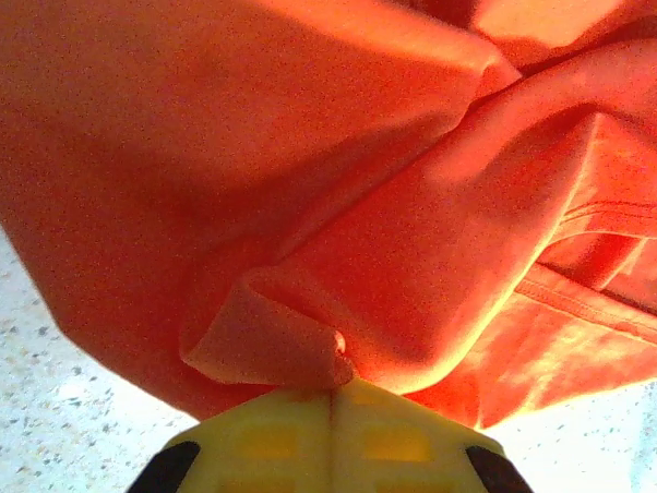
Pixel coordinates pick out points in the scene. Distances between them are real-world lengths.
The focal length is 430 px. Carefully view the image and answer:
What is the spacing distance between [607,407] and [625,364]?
3.7 centimetres

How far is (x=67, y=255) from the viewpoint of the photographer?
11.9 centimetres

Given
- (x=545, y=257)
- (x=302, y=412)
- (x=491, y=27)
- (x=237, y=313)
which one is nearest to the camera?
(x=302, y=412)

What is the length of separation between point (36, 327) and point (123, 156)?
0.071 meters

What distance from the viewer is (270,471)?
0.188 ft

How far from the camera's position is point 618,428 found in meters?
0.275

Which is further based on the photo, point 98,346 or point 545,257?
point 545,257

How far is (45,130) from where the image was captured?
0.109m

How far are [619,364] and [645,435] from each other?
0.087 m

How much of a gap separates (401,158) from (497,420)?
0.160 m

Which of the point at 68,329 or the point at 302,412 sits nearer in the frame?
the point at 302,412

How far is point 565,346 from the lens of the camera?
0.223m

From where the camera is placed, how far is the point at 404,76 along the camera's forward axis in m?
0.128

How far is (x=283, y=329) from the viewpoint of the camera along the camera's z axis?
0.320 feet

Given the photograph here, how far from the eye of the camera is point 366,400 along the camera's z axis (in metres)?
0.077

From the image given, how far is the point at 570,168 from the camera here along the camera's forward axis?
0.488 ft

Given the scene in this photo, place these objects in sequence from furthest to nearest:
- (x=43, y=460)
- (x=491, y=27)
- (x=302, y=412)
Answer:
(x=43, y=460) > (x=491, y=27) > (x=302, y=412)

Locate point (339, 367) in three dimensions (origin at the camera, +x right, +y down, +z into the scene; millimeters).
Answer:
(2, 25, 90)

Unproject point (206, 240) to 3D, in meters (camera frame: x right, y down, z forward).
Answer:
(-0.039, -0.002, 0.134)

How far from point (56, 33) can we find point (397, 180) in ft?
0.319

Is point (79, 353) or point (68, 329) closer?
point (68, 329)

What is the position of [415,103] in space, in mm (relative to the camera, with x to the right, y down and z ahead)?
(27, -45, 133)

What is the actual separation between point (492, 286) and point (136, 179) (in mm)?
109
